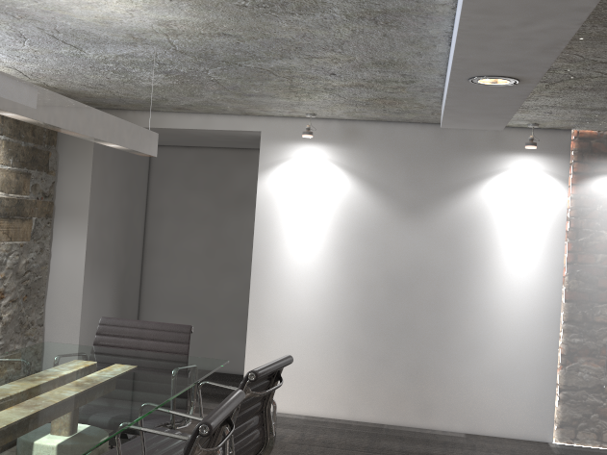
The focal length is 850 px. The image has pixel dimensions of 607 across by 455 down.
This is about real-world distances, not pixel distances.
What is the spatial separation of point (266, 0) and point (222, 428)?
4.95 feet

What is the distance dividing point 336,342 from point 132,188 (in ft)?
7.89

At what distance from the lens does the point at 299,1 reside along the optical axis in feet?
10.0

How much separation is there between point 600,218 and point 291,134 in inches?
91.2

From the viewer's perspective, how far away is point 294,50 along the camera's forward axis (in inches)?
153

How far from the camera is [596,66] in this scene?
3.86 metres

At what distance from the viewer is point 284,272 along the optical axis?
20.4ft

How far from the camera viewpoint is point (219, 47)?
3.93m

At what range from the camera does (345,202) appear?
6.17 m

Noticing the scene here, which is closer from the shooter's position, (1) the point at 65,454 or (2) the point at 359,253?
(1) the point at 65,454

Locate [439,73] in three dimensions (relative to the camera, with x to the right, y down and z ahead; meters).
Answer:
(0.67, -0.76, 4.24)

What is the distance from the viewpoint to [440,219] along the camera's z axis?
607cm

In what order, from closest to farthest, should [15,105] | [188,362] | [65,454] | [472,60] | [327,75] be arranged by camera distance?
1. [65,454]
2. [15,105]
3. [472,60]
4. [188,362]
5. [327,75]

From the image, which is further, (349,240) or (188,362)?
(349,240)

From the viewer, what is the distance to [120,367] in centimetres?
352

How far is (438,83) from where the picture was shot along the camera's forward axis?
4495mm

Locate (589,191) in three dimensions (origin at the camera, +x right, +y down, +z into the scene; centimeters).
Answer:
(171, -22, 520)

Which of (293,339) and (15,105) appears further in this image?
(293,339)

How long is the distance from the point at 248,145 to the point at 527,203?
253cm

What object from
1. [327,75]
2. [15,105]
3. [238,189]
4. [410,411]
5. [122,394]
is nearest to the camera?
[15,105]

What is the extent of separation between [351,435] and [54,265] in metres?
2.58

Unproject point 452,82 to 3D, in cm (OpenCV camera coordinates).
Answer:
(64, -63, 370)

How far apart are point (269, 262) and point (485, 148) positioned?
1.73 metres
